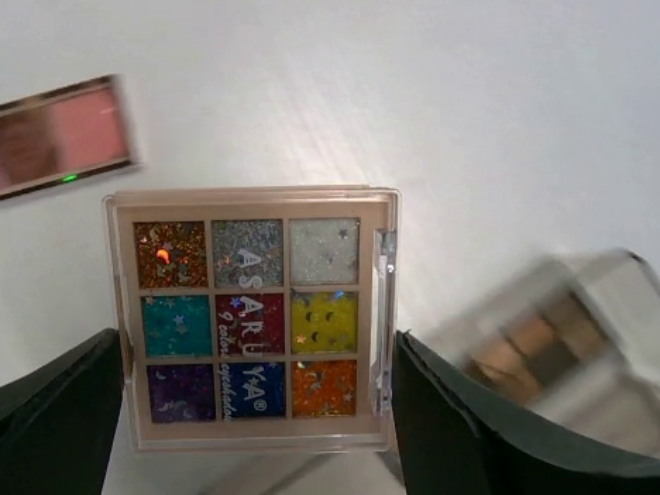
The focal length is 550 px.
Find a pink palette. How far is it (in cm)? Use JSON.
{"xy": [58, 137], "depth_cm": 26.9}
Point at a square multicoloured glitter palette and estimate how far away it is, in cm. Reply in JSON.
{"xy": [255, 292], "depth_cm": 13.8}
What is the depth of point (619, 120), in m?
0.279
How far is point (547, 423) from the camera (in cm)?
8.9
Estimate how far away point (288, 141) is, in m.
0.277
